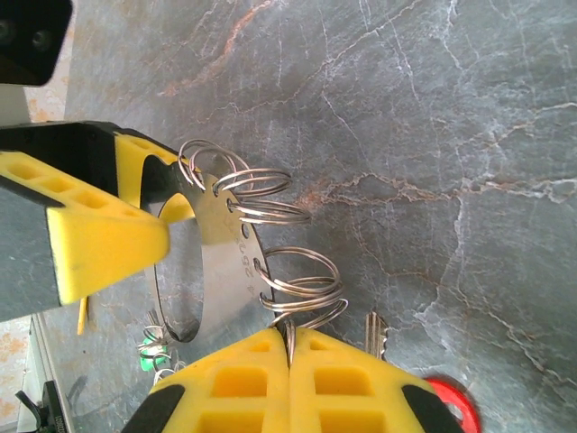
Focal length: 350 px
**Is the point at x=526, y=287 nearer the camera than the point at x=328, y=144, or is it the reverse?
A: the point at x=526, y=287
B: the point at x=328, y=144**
A

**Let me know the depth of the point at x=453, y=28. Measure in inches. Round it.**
4 in.

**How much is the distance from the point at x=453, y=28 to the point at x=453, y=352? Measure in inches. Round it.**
4 in.

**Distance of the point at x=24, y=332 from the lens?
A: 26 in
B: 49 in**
A

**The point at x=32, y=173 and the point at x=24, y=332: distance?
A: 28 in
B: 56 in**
A

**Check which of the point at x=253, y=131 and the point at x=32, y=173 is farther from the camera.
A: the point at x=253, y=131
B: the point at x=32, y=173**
A

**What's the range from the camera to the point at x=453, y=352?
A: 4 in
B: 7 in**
A

